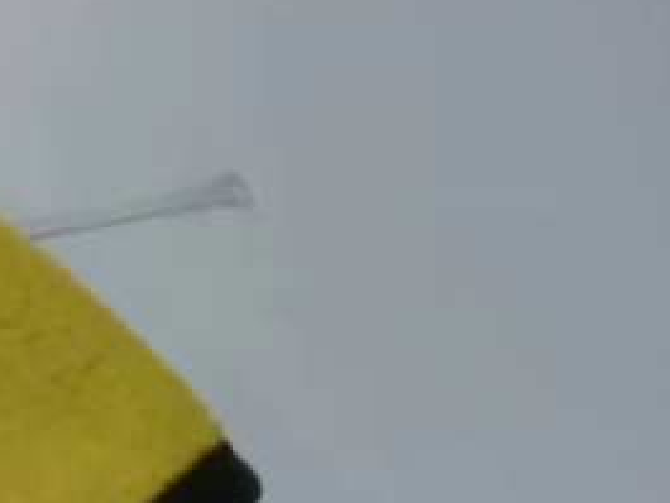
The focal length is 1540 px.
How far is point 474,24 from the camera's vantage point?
0.985 feet

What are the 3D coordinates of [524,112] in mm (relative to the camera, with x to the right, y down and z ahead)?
(36, -26, 296)

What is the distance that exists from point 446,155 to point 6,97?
8.1cm

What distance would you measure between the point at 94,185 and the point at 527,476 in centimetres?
8.8

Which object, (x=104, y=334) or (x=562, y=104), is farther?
(x=562, y=104)

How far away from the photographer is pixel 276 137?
0.272 metres

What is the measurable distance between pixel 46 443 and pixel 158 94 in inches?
3.18

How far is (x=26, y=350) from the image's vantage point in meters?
0.211

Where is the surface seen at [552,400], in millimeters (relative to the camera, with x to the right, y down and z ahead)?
(38, 26, 270)

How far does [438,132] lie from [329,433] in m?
0.065

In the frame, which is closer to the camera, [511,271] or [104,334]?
[104,334]

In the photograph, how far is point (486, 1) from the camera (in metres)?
0.304

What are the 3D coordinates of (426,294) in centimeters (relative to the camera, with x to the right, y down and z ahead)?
(1.6, 0.8, 27.0)

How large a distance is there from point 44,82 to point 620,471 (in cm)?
11.9

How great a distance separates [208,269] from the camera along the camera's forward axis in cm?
25.6

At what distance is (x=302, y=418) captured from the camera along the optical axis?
250 millimetres

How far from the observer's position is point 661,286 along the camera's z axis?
0.952ft

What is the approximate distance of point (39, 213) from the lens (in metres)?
0.248

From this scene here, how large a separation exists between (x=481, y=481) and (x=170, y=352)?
5.7 cm

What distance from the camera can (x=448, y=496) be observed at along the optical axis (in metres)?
0.254
